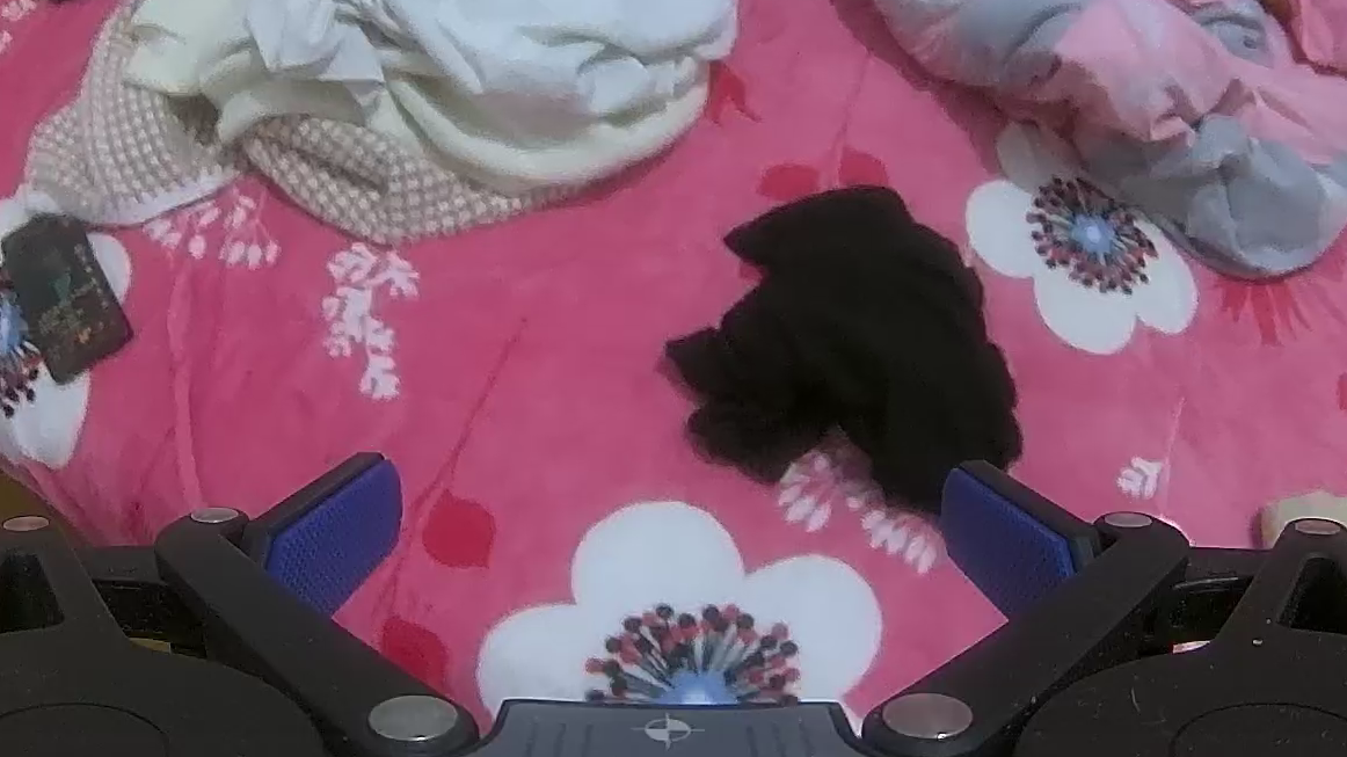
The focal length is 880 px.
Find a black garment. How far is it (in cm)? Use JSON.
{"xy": [864, 334], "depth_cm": 53.6}
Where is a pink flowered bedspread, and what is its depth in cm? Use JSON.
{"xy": [496, 361], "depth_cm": 58.1}
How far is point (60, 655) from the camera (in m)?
0.063
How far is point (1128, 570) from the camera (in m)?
0.085
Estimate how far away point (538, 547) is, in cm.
51.3
